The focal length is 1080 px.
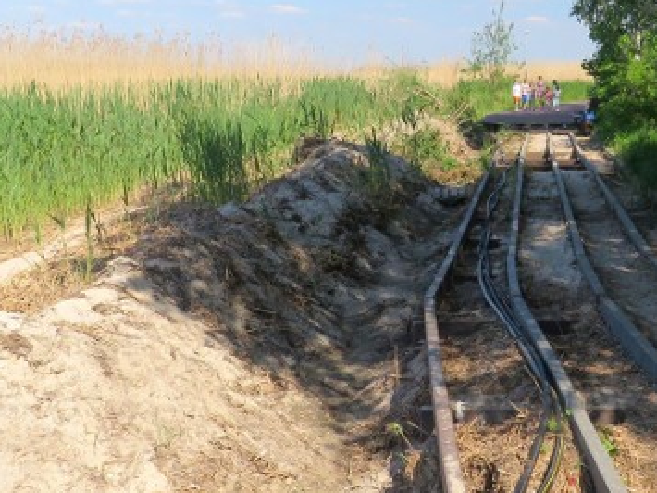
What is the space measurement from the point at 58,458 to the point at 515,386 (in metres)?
3.10

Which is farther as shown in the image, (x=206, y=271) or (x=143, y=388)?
(x=206, y=271)

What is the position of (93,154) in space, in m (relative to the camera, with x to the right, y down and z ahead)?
(-2.49, -0.98, 12.14)

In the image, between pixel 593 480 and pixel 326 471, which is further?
pixel 326 471

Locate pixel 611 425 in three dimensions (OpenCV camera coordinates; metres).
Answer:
(1.71, 1.08, 6.32)

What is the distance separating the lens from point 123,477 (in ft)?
17.4

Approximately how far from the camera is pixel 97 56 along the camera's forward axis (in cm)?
1874

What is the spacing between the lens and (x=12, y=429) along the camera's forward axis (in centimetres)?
521

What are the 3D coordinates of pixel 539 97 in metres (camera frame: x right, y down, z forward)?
(8.62, -6.12, 43.56)

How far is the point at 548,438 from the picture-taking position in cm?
583

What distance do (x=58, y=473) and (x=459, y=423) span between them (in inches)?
92.7

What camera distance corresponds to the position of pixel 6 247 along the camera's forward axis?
996cm

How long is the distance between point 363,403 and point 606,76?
83.2 feet

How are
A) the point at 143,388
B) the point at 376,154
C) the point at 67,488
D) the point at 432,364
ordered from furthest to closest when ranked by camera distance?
the point at 376,154
the point at 432,364
the point at 143,388
the point at 67,488

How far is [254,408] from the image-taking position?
262 inches

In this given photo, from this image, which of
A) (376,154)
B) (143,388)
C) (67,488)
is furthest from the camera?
(376,154)

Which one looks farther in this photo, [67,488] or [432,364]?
[432,364]

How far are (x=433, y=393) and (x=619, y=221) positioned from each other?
8.98 metres

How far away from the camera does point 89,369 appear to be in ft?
19.3

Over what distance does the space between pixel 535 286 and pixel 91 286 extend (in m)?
4.96

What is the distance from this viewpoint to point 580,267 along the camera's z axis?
36.4 ft

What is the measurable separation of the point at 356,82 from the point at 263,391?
20.3 meters

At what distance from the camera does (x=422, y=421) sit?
6483 millimetres
